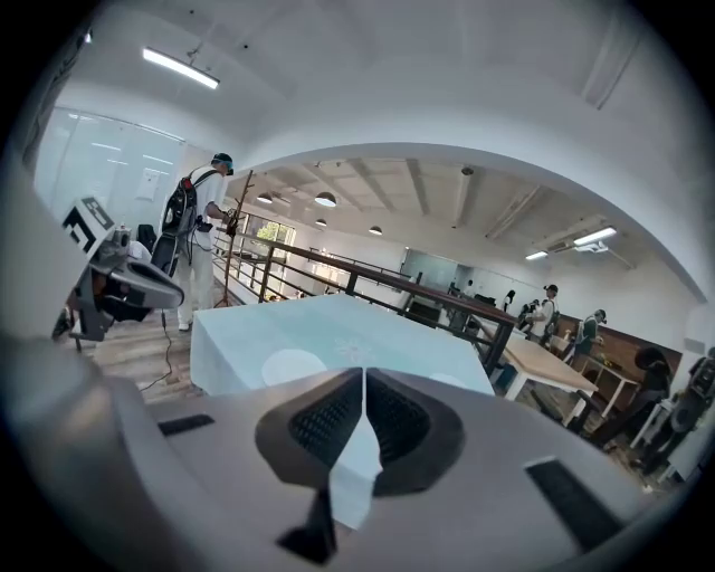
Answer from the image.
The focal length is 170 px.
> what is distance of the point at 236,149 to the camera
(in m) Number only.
2.426
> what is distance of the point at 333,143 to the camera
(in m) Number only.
1.508
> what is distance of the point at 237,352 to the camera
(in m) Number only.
0.361
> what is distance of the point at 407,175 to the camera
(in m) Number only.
4.240
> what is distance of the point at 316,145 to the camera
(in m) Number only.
1.614
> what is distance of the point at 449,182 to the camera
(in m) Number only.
3.884
